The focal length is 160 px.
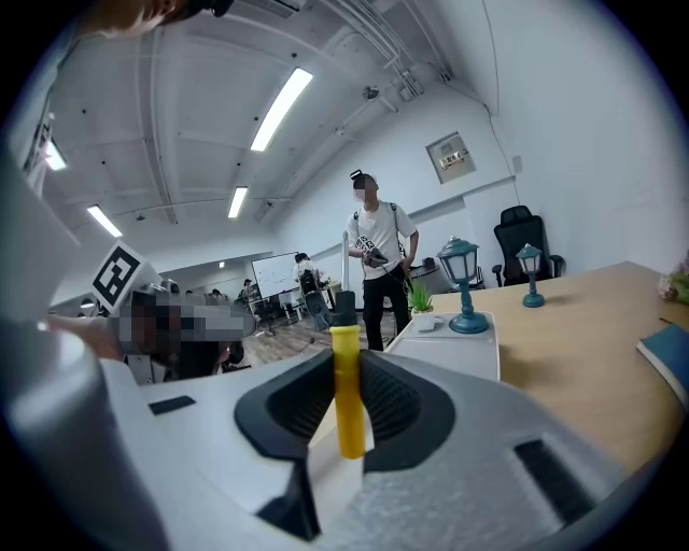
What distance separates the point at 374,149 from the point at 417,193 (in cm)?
102.5

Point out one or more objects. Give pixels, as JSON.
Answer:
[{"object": "yellow-handled screwdriver", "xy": [345, 399]}]

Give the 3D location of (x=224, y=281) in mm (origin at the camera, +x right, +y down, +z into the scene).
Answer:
(-4111, 391, 4778)

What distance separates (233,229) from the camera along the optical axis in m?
4.138

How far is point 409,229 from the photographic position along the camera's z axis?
1221mm

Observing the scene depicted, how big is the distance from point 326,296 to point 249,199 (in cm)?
300.5

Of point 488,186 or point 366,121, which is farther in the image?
point 366,121

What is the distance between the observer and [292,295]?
399.7 centimetres

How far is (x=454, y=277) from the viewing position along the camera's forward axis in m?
0.279

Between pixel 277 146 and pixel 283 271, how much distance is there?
2.693 metres

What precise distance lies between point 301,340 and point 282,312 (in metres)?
2.595

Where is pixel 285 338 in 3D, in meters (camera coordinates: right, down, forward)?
(-1.160, 1.340, 2.927)

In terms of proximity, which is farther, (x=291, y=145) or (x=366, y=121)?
(x=291, y=145)

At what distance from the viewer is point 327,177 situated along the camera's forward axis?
9.636 ft

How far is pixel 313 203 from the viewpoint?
133.36 inches

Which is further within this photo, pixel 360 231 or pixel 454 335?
pixel 360 231

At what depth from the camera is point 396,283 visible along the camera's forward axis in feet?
4.109

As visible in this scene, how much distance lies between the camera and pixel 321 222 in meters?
3.350
